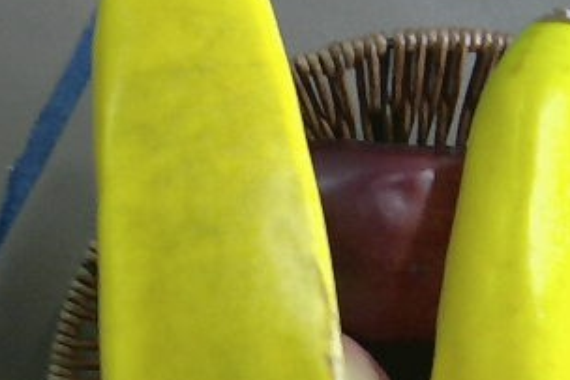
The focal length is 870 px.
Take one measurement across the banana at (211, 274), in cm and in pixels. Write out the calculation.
Physical size: about 3.6 cm
Edges: (99, 285), (329, 263)
Size in pixels = sqrt((329 - 99)^2 + (285 - 263)^2) = 231 px
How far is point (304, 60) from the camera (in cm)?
25.5
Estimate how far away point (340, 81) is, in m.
0.26
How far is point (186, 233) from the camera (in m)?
0.13
